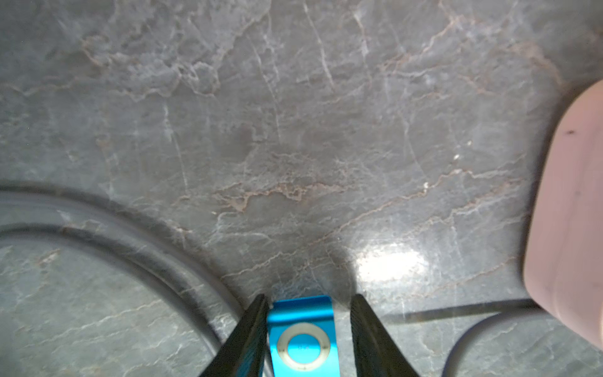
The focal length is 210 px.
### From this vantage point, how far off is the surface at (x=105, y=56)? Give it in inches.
2.8

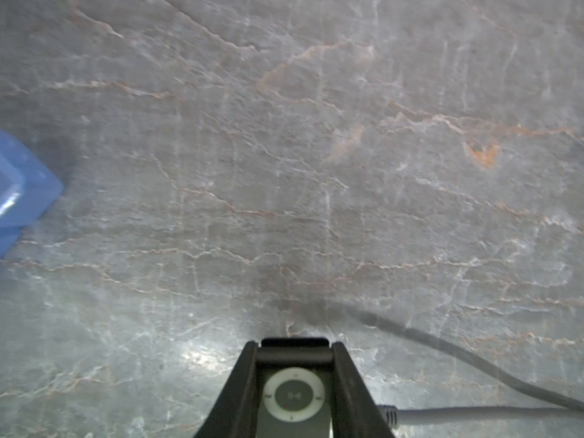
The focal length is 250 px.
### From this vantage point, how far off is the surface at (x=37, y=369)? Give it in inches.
4.7

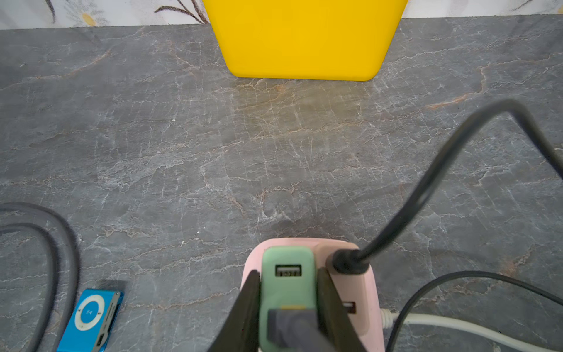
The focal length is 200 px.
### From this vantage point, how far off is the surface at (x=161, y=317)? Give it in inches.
6.5

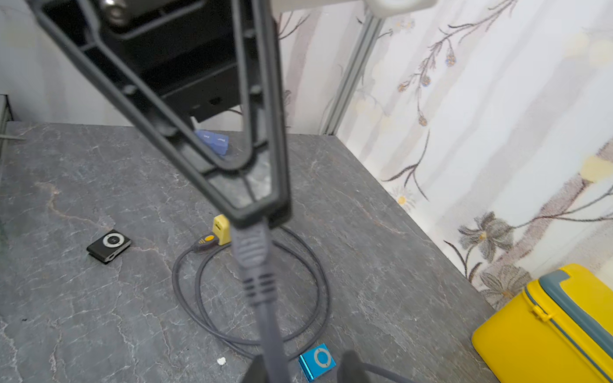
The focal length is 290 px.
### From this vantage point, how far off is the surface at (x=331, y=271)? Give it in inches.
19.6

